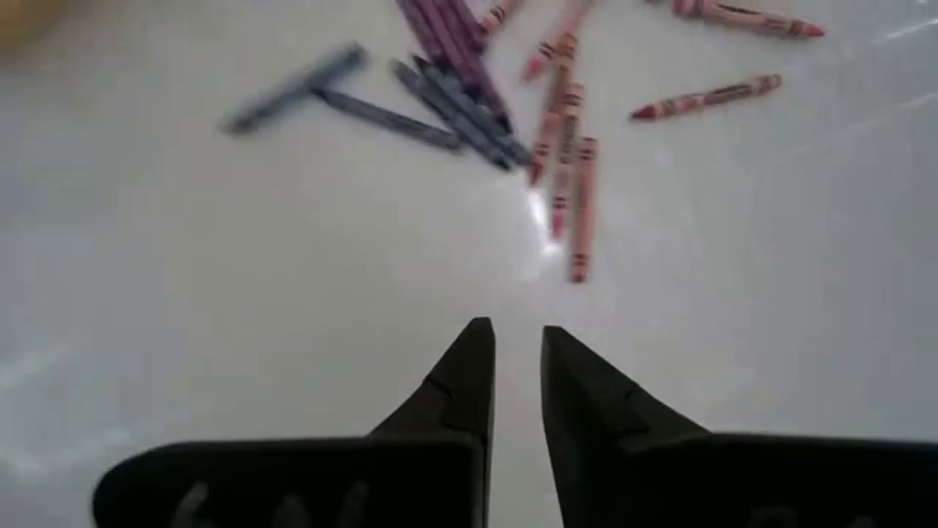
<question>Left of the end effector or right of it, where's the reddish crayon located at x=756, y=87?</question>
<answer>right</answer>
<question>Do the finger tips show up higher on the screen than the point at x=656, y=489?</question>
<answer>yes</answer>
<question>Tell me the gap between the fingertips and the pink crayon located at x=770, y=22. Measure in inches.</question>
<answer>roughly 11.7 in</answer>
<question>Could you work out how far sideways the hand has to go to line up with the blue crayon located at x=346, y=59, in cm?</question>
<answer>8.9 cm left</answer>
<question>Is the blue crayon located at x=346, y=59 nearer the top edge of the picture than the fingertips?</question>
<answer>yes</answer>
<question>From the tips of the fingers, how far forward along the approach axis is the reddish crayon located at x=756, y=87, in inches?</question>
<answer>roughly 8.0 in</answer>
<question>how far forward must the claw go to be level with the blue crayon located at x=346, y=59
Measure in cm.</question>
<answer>roughly 21.9 cm</answer>
